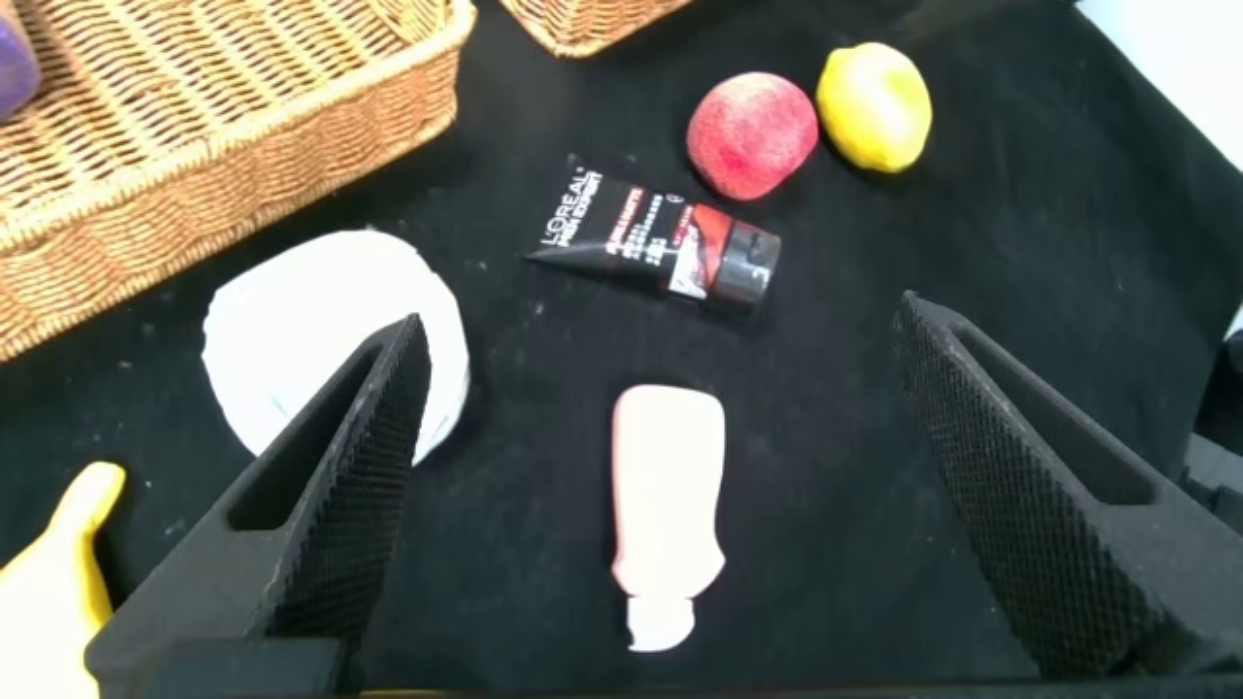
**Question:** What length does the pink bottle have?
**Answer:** approximately 0.114 metres

